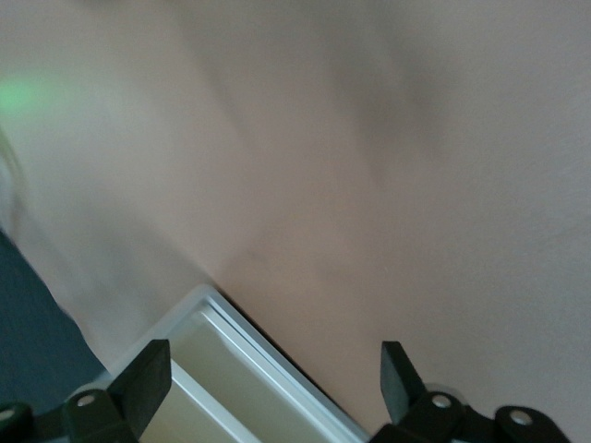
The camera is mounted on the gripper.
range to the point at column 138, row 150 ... 0.34 metres
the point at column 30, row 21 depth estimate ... 0.32 metres
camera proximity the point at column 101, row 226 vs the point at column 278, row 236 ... the point at column 278, row 236
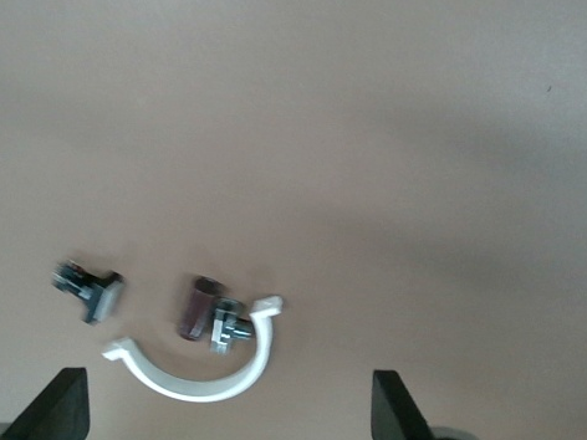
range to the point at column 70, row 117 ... 0.43 metres
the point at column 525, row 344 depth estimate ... 0.50 metres
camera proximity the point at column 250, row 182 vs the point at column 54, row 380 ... the point at column 54, row 380
